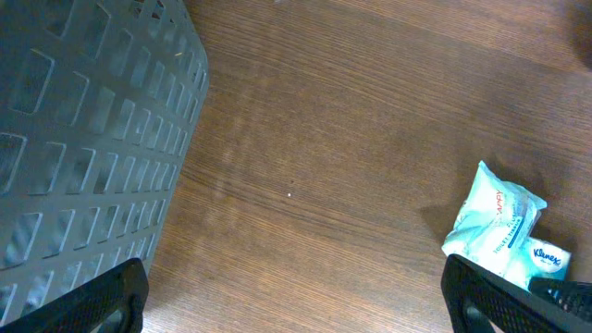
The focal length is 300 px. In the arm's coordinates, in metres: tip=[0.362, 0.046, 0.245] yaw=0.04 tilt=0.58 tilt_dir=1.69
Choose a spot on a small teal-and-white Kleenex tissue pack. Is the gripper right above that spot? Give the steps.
Small teal-and-white Kleenex tissue pack: pixel (500, 211)
Going straight down, the gripper lands at: (308, 223)
Offset right in the picture ≈ 0.198 m
Offset up in the picture ≈ 0.016 m
Picture right, in the arm's axes = (cos(yaw), sin(yaw)) = (cos(0.04), sin(0.04)) = (0.999, 0.040)
Picture up, in the arm's axes = (-sin(yaw), cos(yaw)) = (-0.040, 0.999)
Move = offset right * picture right + offset up * picture up = 0.198 * (0.999, 0.040) + 0.016 * (-0.040, 0.999) = (0.197, 0.024) m
New position = tip + move = (0.362, 0.046) + (0.197, 0.024) = (0.559, 0.070) m
Length of the move = sqrt(0.197^2 + 0.024^2) = 0.198 m
Lined up (within 0.02 m)? 0.198 >= 0.02, so no
